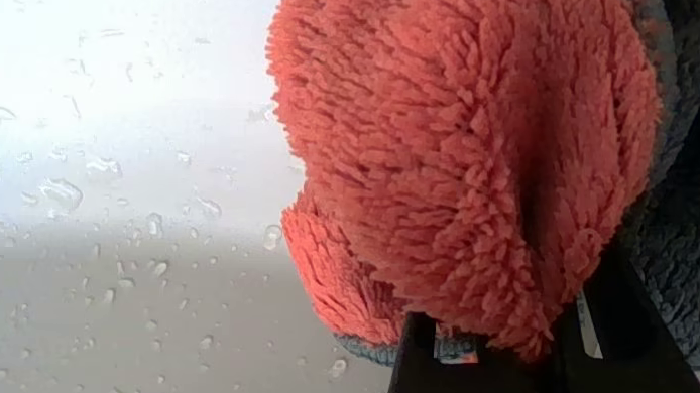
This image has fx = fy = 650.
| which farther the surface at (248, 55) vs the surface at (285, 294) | the surface at (285, 294) |
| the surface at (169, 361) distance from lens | 20 cm |
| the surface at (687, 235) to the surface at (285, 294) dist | 12 cm |
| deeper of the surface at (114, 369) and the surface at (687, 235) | the surface at (114, 369) |
